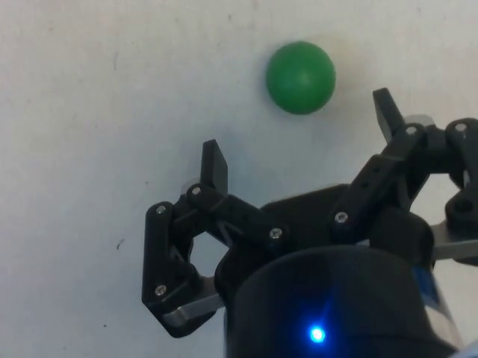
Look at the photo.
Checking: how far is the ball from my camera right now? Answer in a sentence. The camera's distance to the ball comes out to 26.8 centimeters.
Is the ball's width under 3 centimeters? no
